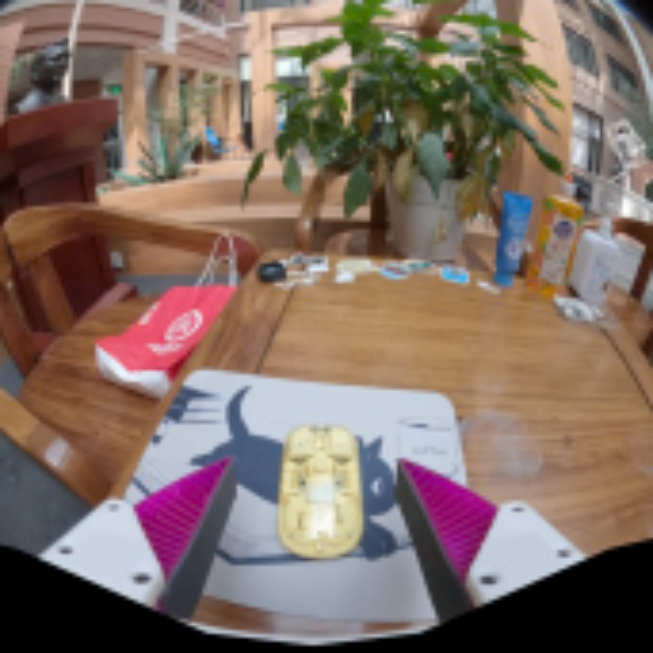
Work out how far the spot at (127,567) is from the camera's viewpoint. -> Around 6 cm.
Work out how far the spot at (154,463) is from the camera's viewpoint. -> Around 23 cm.
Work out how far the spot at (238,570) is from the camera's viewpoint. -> Around 17 cm.
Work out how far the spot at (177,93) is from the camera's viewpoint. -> Around 443 cm.
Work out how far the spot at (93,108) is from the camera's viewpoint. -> Around 90 cm.
